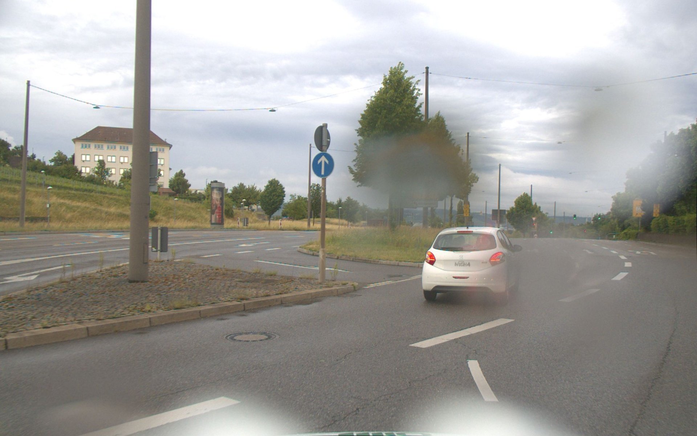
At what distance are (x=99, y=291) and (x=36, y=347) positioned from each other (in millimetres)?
3960

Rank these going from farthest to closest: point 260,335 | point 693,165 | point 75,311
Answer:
point 693,165, point 75,311, point 260,335

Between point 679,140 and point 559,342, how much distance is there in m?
53.2

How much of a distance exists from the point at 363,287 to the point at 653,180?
5610cm

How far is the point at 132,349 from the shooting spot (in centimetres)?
719

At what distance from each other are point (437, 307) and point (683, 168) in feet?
174

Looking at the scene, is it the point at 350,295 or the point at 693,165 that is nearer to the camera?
the point at 350,295

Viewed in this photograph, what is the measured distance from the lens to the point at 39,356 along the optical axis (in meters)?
6.96

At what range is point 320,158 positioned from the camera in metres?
14.1

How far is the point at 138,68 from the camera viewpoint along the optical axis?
12514mm

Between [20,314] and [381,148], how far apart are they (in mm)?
26241

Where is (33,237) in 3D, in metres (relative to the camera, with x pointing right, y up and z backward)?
(-16.12, -1.11, -29.45)

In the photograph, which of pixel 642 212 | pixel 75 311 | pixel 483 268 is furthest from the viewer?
pixel 642 212

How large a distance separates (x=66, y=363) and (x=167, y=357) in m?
1.07

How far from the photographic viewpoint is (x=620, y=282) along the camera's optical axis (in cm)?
1596

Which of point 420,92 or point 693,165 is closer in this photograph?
point 420,92

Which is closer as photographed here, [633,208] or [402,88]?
[402,88]

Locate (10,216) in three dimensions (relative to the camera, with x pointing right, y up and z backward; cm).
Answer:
(-3659, -15, -6234)

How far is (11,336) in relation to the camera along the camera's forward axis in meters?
7.24

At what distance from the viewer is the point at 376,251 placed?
2568cm

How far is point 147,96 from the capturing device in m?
12.5

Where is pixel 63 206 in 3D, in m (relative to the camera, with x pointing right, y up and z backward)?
(-35.53, 0.95, -71.60)

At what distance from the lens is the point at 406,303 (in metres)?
11.4
